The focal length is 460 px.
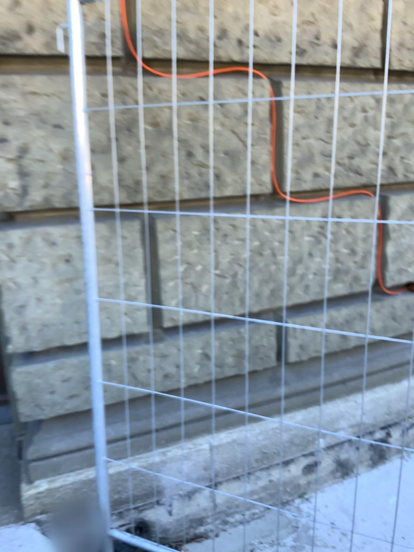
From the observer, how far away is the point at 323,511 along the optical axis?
2.13 metres

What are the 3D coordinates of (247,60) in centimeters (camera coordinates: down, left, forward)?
(-82, -15, 179)

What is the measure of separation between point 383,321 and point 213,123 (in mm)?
1336

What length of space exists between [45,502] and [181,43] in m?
1.82

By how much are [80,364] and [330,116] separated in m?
1.46

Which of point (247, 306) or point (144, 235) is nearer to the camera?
point (144, 235)

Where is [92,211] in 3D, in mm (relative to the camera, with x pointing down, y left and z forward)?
(-224, 409, 1651)

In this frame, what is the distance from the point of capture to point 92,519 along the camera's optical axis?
73.8 inches

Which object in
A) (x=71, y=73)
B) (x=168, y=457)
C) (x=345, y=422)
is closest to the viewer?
(x=71, y=73)

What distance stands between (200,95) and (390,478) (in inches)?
80.0

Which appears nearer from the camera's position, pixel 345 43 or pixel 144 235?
pixel 144 235

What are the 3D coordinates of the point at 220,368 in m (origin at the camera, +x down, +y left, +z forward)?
(0.41, -0.05, 2.03)

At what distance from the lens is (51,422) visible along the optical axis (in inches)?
73.2

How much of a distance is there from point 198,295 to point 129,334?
313mm

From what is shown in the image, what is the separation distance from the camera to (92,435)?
70.2 inches

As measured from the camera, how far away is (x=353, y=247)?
2209 mm

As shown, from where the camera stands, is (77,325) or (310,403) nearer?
(77,325)

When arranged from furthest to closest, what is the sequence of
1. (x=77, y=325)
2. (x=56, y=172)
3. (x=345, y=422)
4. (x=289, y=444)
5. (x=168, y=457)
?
1. (x=345, y=422)
2. (x=289, y=444)
3. (x=168, y=457)
4. (x=77, y=325)
5. (x=56, y=172)

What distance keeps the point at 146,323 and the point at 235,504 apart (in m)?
0.95

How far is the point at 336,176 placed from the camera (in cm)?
214

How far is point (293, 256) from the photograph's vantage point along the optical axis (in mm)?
2074

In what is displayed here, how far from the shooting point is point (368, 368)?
2.40 m

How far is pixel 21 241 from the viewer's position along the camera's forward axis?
1.64m
